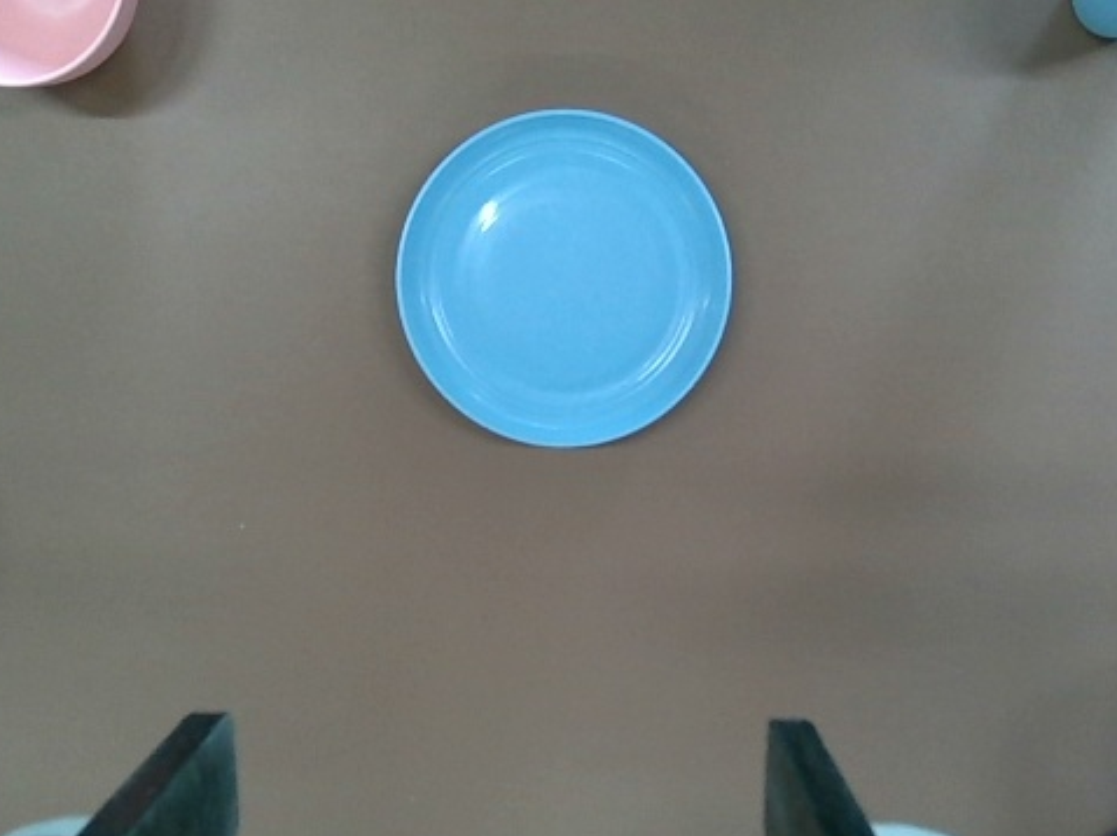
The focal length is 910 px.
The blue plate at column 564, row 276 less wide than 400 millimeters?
yes
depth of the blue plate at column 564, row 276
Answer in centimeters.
55.4
